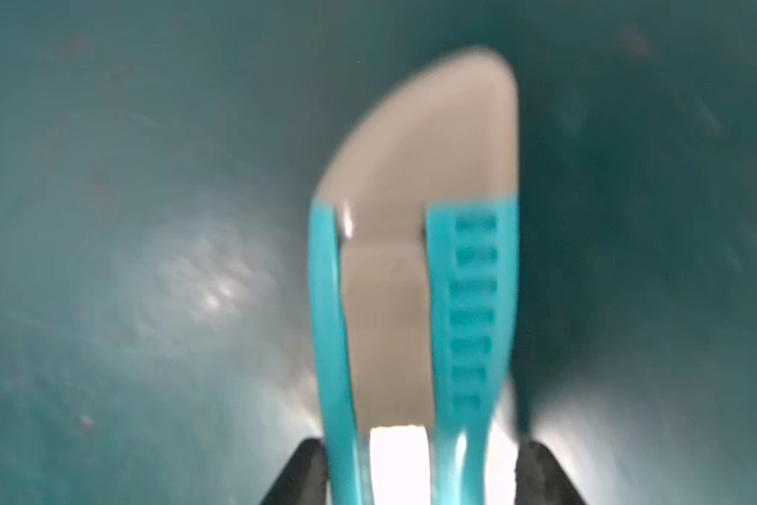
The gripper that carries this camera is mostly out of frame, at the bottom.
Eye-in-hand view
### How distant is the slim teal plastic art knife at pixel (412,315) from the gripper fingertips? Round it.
0.04 meters.

